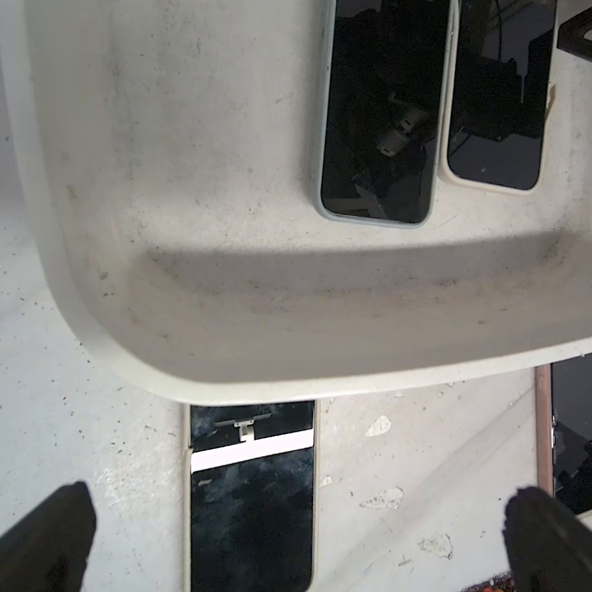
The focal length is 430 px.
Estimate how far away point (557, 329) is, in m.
0.24
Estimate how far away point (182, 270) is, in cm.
22.9
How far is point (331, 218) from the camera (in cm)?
24.0
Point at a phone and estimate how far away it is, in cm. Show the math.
Pixel: (248, 444)
Edges: (187, 510), (314, 510)
Apparent size = 314 - 187 = 127 px
Physical size: about 7.3 cm
Depth = focal length * physical size / apparent size = 430 * 7.3 / 127 = 24.7 cm
